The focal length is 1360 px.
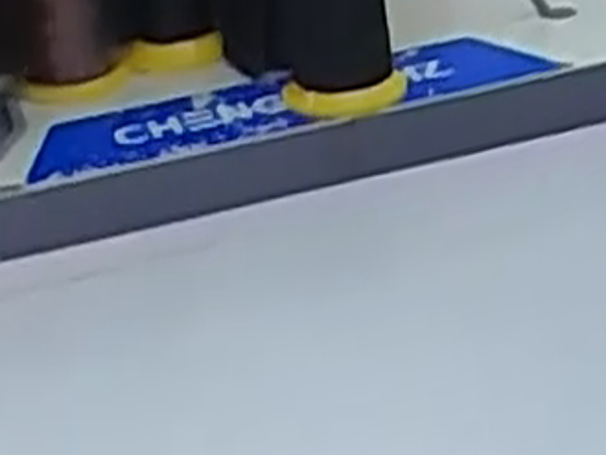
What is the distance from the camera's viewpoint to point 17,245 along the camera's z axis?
59.8 cm

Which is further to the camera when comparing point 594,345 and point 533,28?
point 533,28

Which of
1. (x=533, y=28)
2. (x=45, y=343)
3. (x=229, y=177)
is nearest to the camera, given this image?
(x=45, y=343)

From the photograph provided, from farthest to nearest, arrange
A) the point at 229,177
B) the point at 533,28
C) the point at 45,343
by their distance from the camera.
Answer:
the point at 533,28
the point at 229,177
the point at 45,343

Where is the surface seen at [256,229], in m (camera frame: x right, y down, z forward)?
(-0.020, 0.001, 0.607)

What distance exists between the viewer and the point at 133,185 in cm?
61.9

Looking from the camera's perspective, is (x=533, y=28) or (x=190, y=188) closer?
(x=190, y=188)

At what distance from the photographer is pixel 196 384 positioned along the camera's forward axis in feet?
1.92

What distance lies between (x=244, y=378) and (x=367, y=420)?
68 mm

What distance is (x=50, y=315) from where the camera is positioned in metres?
0.57

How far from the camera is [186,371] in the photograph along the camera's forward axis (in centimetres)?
58.0

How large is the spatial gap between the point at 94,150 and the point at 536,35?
265mm

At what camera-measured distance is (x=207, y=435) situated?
1.990 feet

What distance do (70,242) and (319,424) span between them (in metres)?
0.14

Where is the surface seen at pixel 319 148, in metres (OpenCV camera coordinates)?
(0.008, -0.038, 0.651)

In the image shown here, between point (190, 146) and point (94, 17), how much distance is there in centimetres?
19.2

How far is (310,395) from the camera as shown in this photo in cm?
60.0

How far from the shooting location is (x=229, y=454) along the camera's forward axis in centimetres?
61.5

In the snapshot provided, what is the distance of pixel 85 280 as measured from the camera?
57.2cm

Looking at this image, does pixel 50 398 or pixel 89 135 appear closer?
pixel 50 398

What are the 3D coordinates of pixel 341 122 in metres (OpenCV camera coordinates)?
(0.019, -0.051, 0.662)

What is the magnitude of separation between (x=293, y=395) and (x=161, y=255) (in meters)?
0.09

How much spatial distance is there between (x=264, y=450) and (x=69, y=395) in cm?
9.3
